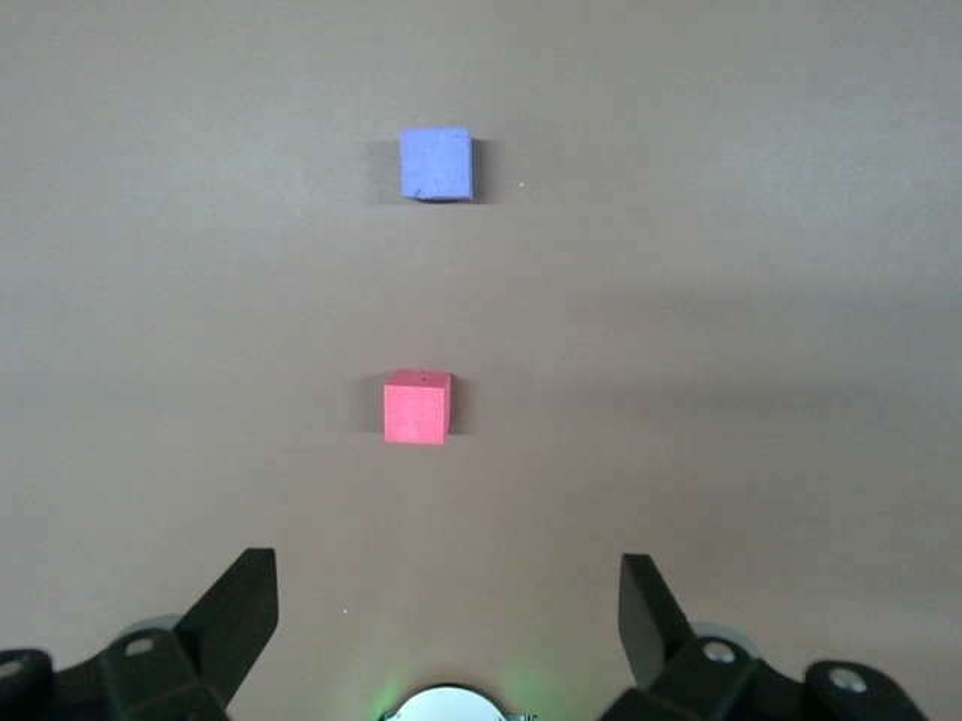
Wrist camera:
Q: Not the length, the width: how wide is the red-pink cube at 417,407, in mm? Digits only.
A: 65
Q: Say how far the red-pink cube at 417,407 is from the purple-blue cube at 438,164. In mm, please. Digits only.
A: 229
